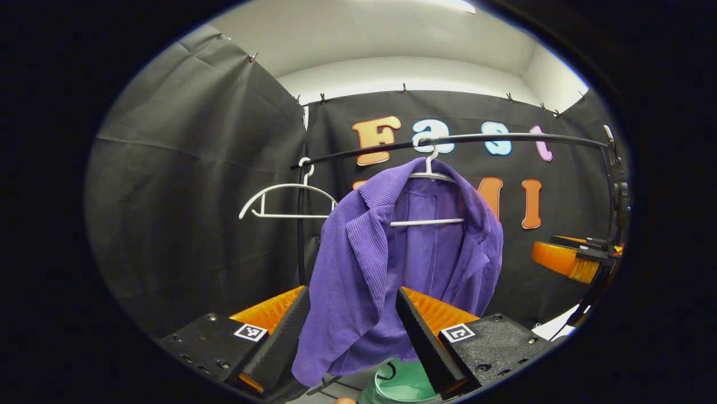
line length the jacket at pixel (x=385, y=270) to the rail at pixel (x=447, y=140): 28.9 cm
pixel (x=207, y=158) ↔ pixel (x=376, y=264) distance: 55.7 cm
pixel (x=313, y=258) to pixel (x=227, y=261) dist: 55.3 cm
